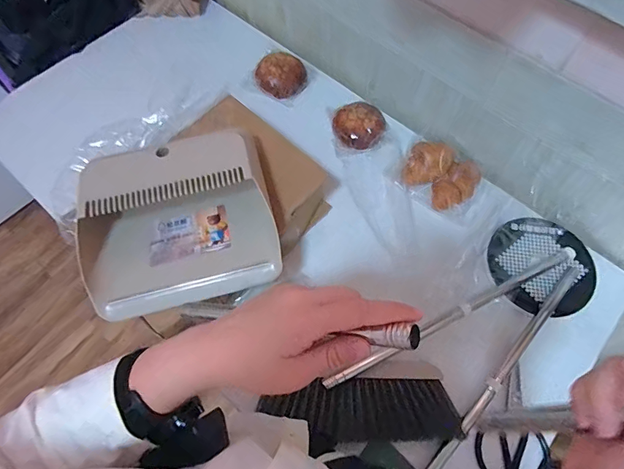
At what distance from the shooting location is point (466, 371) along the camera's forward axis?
1.992ft

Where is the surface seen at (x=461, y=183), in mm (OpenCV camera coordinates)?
(273, -93, 720)

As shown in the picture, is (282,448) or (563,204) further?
(563,204)

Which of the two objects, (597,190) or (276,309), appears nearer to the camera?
(276,309)

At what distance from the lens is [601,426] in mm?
237

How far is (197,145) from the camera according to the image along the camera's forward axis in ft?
1.982

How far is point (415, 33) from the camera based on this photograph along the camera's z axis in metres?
0.673

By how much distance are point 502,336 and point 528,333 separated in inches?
1.62

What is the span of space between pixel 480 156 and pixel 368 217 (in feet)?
0.779

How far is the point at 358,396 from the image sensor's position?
0.580m

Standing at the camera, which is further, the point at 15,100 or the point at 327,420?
the point at 15,100

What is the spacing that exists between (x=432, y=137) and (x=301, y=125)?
0.866 feet

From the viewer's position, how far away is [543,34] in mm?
521

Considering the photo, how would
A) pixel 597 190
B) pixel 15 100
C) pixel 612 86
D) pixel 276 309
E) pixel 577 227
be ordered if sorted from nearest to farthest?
pixel 276 309 < pixel 612 86 < pixel 597 190 < pixel 577 227 < pixel 15 100

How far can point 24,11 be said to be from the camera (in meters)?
0.962

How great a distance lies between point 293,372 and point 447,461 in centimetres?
41.1

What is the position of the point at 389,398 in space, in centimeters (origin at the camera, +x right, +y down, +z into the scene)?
(11.3, 23.8, 58.2)

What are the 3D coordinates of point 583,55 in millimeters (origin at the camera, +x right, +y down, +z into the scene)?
(354, -232, 506)

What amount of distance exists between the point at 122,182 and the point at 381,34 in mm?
518

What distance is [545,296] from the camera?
64.1 cm

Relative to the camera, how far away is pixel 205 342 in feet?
0.955

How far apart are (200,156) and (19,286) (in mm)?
1173

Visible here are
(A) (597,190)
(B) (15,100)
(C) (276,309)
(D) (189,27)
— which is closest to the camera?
(C) (276,309)
